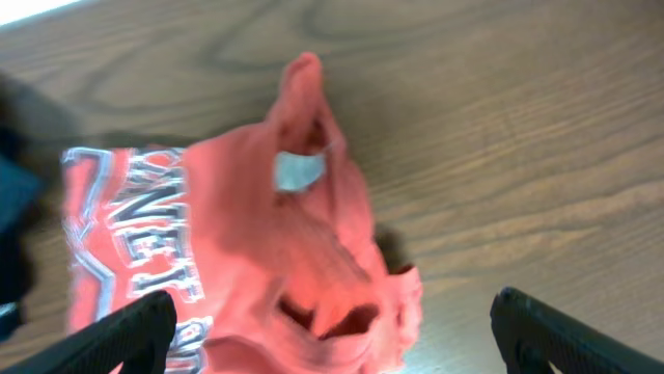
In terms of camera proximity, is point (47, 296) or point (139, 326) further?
point (47, 296)

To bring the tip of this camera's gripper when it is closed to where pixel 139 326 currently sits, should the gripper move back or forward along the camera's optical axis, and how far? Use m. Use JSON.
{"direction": "back", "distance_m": 0.017}

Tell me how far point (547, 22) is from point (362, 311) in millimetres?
293

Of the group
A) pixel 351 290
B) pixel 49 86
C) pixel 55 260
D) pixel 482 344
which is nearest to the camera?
pixel 351 290

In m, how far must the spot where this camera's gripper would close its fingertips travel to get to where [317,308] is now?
0.093

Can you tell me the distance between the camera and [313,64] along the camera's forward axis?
0.266m

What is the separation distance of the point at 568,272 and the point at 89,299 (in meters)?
0.327

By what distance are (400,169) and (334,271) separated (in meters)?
0.112

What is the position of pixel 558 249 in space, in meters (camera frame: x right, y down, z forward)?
(0.170, 0.047, 0.253)

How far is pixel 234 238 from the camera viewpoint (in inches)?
7.43

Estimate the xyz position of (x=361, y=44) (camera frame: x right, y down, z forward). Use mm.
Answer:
(24, -125, 293)

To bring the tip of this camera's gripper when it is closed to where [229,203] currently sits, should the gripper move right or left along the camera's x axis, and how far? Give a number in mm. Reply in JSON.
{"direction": "left", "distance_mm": 60}

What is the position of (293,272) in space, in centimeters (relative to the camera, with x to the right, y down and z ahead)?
(-2.3, 4.6, 18.4)

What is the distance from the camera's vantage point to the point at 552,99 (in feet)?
0.912

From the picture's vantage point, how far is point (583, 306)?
0.802ft

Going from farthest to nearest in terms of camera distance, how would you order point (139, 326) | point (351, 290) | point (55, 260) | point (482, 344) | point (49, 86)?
point (49, 86) > point (55, 260) > point (482, 344) > point (351, 290) > point (139, 326)

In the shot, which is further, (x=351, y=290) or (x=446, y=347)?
(x=446, y=347)

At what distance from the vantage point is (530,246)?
0.834 feet

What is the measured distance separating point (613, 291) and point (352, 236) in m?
0.203

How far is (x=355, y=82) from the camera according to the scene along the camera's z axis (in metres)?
0.286

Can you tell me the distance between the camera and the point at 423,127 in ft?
0.906

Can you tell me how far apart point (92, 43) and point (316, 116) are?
0.727ft

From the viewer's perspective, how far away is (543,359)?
76 millimetres

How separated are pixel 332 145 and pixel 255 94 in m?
0.090

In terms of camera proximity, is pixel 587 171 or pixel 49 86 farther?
pixel 49 86

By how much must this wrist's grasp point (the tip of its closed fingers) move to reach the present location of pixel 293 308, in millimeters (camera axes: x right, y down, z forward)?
(-21, 31, 87)

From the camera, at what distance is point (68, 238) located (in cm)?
26.5
